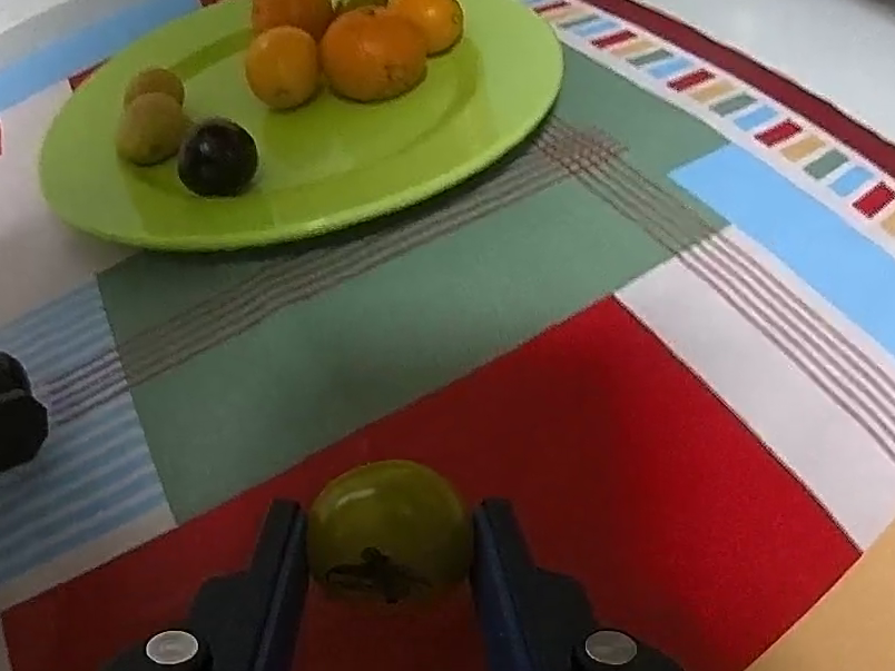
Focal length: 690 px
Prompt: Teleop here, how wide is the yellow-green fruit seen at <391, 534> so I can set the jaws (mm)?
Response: 28 mm.

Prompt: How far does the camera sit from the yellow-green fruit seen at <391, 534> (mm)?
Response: 110 mm.

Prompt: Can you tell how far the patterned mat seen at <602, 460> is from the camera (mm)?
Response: 155 mm.

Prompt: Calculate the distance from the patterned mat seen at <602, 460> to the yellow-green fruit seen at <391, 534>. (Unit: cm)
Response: 6.8 cm.

